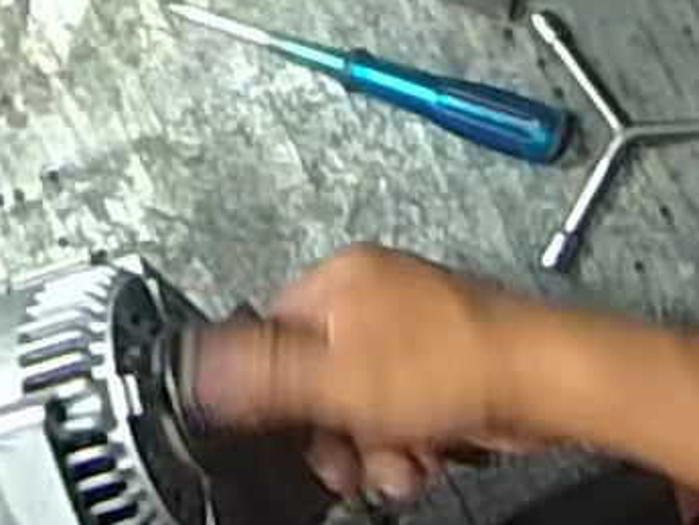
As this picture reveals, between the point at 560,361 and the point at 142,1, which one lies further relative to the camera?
the point at 142,1

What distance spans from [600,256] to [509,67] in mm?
100

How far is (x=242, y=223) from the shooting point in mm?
652

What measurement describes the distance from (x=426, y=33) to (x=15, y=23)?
207 millimetres

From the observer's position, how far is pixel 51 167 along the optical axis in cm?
67.4

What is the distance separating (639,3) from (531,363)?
0.225 metres

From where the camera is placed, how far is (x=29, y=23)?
2.229ft

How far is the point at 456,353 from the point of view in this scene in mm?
479

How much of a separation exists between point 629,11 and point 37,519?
0.344 m

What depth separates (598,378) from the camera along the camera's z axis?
46.3 cm

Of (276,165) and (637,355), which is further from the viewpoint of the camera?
(276,165)

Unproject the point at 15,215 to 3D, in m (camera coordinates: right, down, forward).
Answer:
(-0.163, -0.023, 0.678)

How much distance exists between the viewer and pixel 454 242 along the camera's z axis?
2.073 ft

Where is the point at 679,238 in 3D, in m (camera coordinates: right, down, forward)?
(0.153, -0.011, 0.607)

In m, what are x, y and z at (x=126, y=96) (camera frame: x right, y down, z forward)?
(-0.109, -0.082, 0.668)

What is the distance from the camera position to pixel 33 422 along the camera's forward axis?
1.557 ft

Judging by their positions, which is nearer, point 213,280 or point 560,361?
point 560,361

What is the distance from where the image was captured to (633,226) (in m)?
0.611

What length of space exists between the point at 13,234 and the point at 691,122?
0.335m

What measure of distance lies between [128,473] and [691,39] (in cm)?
32.3

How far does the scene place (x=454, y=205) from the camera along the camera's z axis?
24.85 inches
